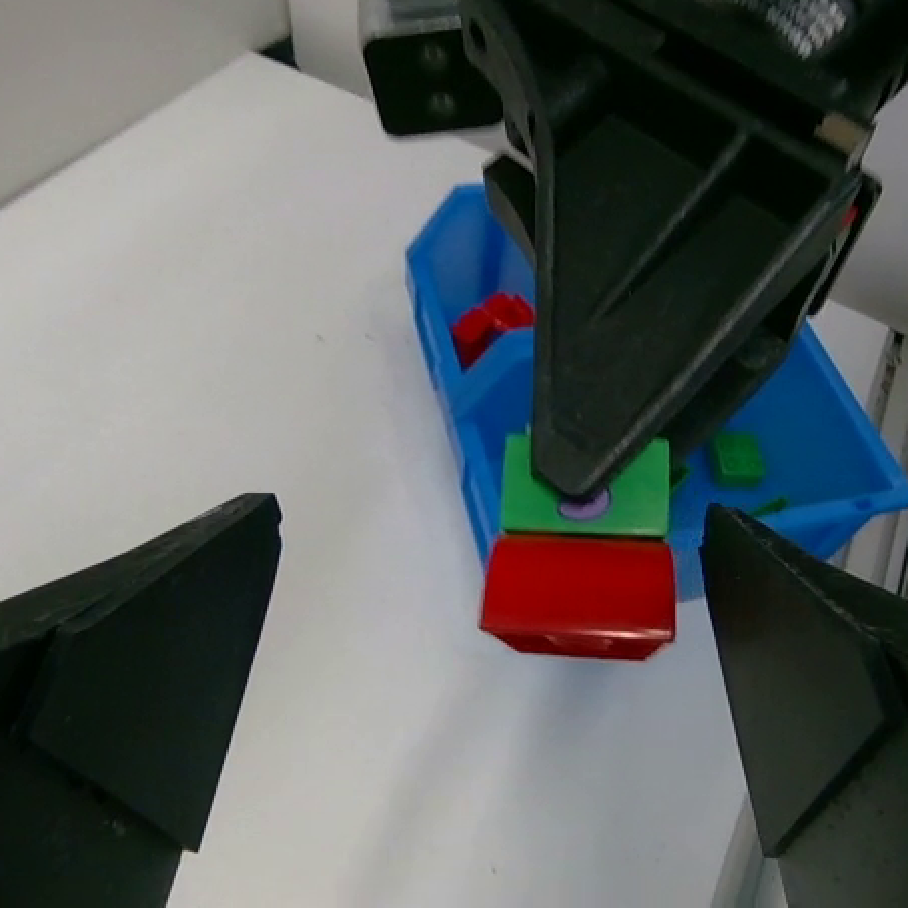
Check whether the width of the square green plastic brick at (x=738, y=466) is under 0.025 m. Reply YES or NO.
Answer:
NO
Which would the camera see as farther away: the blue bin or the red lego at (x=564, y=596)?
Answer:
the blue bin
